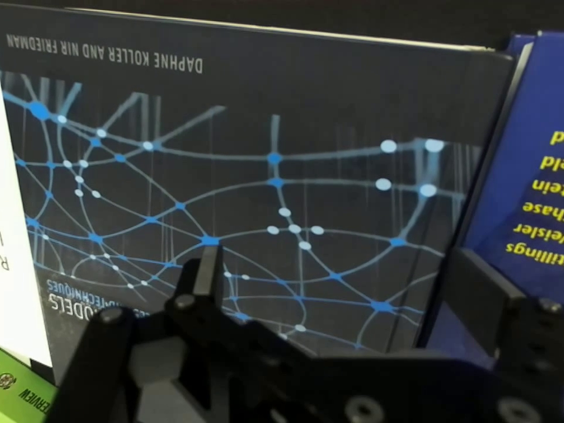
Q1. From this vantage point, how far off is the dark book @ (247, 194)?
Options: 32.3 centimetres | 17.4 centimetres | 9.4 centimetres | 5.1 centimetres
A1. 17.4 centimetres

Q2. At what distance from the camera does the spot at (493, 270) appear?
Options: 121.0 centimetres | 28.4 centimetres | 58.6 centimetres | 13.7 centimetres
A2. 13.7 centimetres

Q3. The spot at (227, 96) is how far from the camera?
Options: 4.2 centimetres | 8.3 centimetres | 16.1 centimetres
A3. 16.1 centimetres

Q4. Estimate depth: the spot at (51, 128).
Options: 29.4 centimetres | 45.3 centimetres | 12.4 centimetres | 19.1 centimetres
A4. 19.1 centimetres

